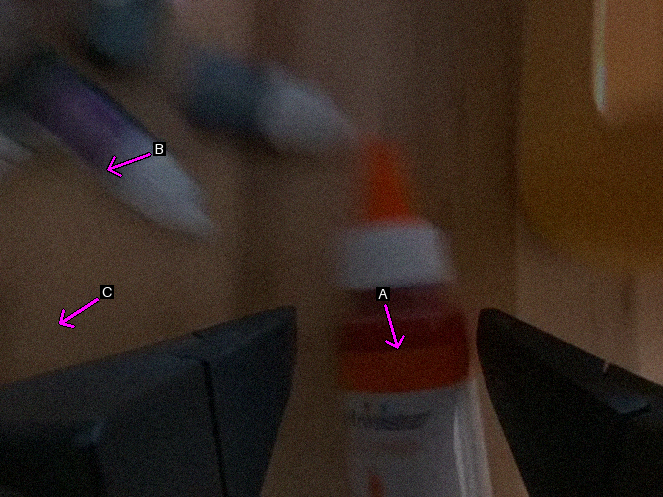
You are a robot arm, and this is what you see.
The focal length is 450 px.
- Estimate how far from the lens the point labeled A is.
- I'd estimate 0.096 m.
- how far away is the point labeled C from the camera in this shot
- 0.118 m, roughly.
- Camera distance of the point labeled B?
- I'd estimate 0.109 m.
